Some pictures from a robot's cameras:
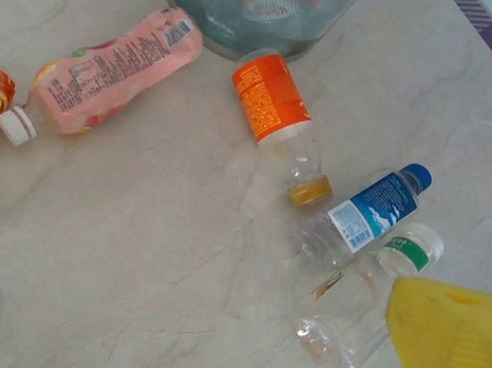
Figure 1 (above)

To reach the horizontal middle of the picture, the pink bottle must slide right.
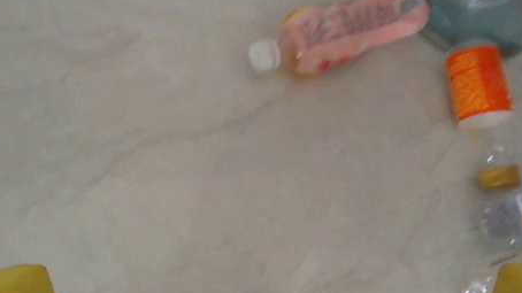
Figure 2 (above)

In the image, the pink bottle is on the right.
